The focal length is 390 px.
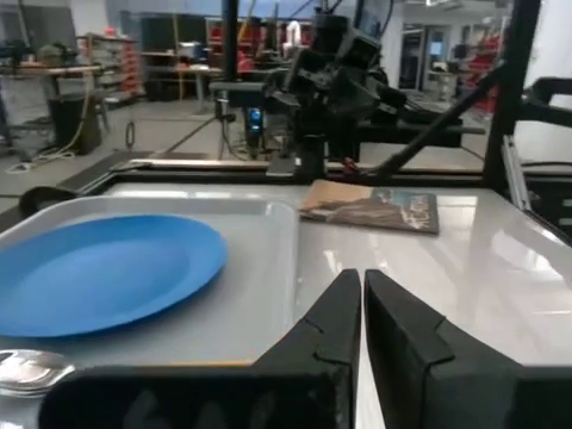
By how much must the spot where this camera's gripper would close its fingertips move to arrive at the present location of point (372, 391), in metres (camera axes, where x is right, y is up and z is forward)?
(0.036, -0.098, 0.143)

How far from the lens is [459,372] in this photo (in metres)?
0.046

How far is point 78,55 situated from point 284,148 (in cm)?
392.4

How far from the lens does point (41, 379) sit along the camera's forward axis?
0.267m

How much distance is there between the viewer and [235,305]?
0.332 metres

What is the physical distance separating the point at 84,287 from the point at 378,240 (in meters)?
0.293

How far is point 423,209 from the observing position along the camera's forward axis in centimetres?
48.9

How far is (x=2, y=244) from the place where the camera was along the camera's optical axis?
1.373ft

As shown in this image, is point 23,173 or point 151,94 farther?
point 151,94

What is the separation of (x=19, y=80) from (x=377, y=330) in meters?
4.344

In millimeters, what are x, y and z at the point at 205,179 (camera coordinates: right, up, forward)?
(-116, 52, 585)

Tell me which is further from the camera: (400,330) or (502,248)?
(502,248)

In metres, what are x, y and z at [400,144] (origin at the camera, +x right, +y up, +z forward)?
(0.214, 0.129, 0.699)

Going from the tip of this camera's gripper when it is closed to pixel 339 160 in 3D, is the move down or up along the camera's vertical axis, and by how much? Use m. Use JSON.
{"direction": "up", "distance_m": 0.110}

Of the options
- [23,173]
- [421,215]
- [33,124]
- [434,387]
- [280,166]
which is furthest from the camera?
[33,124]

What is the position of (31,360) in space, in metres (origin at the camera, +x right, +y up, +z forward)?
(-0.171, -0.099, 0.278)

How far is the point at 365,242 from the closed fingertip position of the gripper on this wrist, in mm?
321

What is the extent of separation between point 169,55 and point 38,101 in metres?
1.335

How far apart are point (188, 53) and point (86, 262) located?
4356 mm

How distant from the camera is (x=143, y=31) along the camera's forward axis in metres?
4.259

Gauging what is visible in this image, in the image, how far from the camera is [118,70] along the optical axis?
166.38 inches

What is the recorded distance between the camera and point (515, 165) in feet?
1.859

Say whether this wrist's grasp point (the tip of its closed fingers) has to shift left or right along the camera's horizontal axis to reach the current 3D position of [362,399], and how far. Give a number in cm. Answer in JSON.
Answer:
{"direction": "right", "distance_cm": 2.9}

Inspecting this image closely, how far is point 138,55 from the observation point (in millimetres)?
4296

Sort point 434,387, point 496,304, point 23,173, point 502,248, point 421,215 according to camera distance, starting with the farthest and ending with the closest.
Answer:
point 23,173
point 421,215
point 502,248
point 496,304
point 434,387

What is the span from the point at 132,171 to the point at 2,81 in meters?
3.691

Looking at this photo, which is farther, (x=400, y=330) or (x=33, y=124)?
(x=33, y=124)
